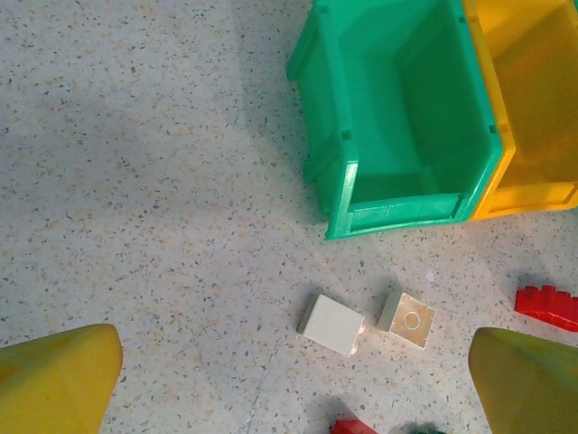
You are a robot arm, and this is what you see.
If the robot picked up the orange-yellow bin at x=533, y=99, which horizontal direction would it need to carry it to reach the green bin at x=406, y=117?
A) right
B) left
B
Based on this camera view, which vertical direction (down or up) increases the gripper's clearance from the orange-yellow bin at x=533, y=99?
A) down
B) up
A
